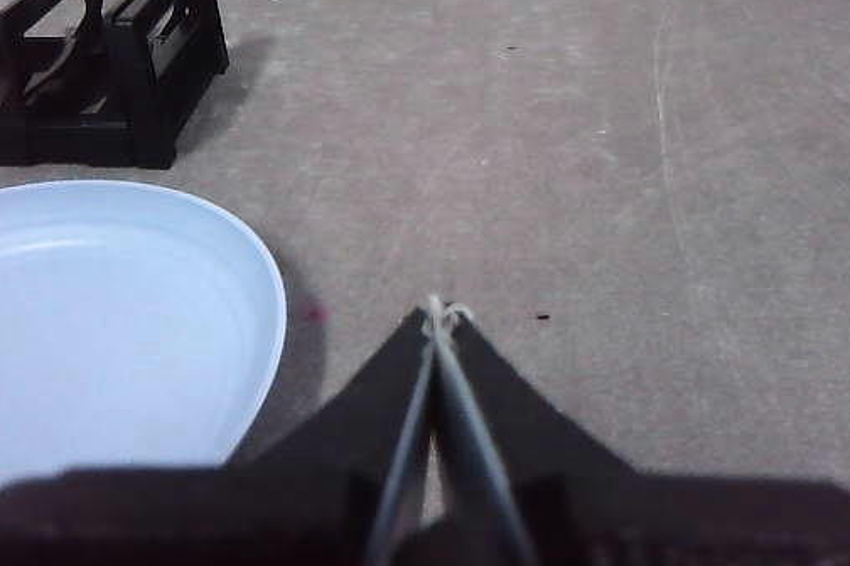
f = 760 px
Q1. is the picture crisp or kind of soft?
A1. it's kind of soft and a bit grainy, with the gripper in the foreground looking blurry.

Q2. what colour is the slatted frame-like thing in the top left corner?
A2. it's black.

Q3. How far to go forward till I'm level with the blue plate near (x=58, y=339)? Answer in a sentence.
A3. The fingertips would come level with the blue plate near (x=58, y=339) after a forward move of 128 mm.

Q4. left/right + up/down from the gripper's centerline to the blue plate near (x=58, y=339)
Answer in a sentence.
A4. Relative to where the gripper currently aims, the blue plate near (x=58, y=339) lies 143 mm left and 87 mm down.

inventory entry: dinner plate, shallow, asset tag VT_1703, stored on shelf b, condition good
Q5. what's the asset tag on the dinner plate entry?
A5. the asset tag is VT_1703.

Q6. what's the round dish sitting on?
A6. it's sitting on a flat, scuffed greyish-brown surface.

